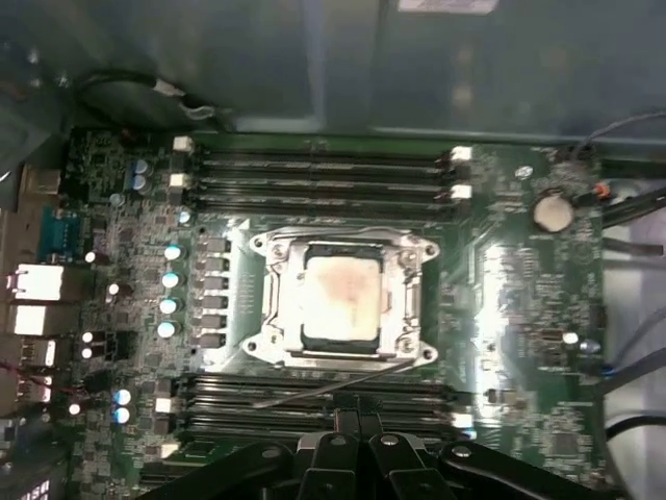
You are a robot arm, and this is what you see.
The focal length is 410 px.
Prompt: In the actual world, the motherboard at (520, 314) is how far from the cpu at (338, 298)?
1) 67 mm
2) 101 mm
3) 230 mm
4) 153 mm
Response: 2) 101 mm

Prompt: how far between pixel (218, 393) and pixel (118, 456)
1) 34 mm
2) 18 mm
3) 9 mm
4) 64 mm
Response: 4) 64 mm

Prompt: How far from the camera would you say the motherboard at (520, 314) is?
1) 226 mm
2) 105 mm
3) 49 mm
Response: 1) 226 mm

Prompt: What's the camera's distance to the cpu at (338, 298)?
1) 697 mm
2) 220 mm
3) 391 mm
Response: 2) 220 mm

Prompt: Does pixel (118, 456) sit beyond the 90 mm mark from the camera?
1) Yes
2) No
Response: 1) Yes

Prompt: how far is pixel (232, 402) from pixel (472, 150) in real life
1) 194 mm
2) 280 mm
Response: 1) 194 mm

